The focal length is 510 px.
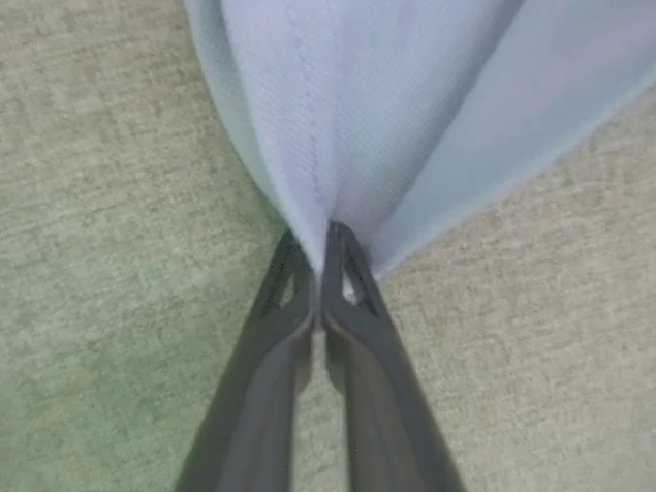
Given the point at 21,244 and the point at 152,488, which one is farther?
the point at 152,488

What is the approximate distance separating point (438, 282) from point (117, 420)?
69 millimetres

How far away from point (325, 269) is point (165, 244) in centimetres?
2.9

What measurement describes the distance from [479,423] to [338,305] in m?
0.06

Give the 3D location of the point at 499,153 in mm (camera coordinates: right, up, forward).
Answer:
(33, 18, 96)

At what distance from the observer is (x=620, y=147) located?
0.10 m

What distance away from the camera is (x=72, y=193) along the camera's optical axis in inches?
3.27

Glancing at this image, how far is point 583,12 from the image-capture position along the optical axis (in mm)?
91

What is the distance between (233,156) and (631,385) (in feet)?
0.35

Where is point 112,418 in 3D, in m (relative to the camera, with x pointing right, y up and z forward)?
(-0.042, -0.033, 0.097)

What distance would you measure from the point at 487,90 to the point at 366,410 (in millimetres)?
61

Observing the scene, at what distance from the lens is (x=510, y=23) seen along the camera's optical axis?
9.0 centimetres

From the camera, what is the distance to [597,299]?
0.11 metres

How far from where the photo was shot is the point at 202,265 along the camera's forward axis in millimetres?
92

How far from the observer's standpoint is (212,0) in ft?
0.26

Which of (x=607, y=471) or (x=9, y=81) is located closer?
(x=9, y=81)

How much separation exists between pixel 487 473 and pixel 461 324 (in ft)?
0.14

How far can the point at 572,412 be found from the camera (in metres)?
0.12

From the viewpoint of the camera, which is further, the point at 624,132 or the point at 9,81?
the point at 624,132

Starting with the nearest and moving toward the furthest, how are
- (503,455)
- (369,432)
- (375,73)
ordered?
(369,432), (375,73), (503,455)

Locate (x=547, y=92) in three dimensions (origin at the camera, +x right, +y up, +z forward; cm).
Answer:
(4.1, 2.9, 9.4)

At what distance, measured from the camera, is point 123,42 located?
0.08m

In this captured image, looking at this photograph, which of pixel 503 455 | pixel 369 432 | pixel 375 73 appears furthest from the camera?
pixel 503 455
